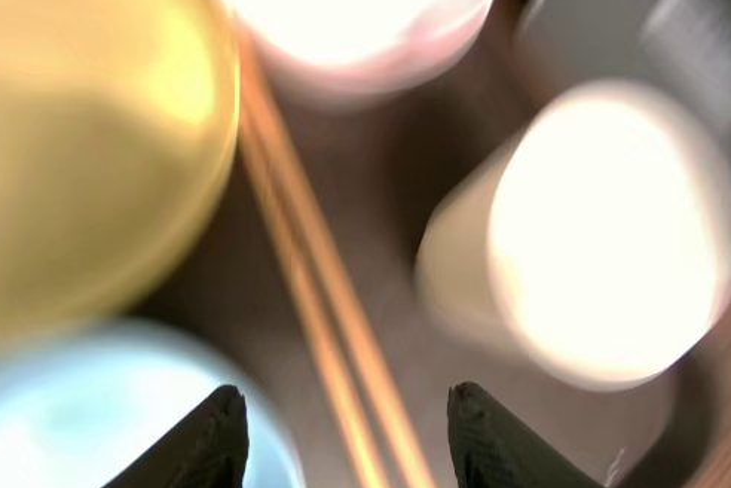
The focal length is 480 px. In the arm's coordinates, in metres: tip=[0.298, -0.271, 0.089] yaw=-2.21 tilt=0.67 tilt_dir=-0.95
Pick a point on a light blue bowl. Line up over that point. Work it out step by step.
Light blue bowl: pixel (17, 432)
Where the gripper would land: (281, 368)
Gap right in the picture ≈ -0.088 m
Gap up in the picture ≈ -0.019 m
Picture right, in the arm's axes = (cos(yaw), sin(yaw)) = (cos(-2.21), sin(-2.21)) = (-0.597, -0.803)
Picture up, in the arm's axes = (-sin(yaw), cos(yaw)) = (0.803, -0.597)
Move = gap right × picture right + gap up × picture up = -0.088 × (-0.597, -0.803) + (-0.019) × (0.803, -0.597) = (0.037, 0.082) m
Goal = tip + move = (0.298, -0.271) + (0.037, 0.082) = (0.335, -0.189) m
Length of the move = √(0.037² + 0.082²) = 0.090 m
Lined up before moving (within 0.02 m)? 0.090 ≥ 0.02, so no
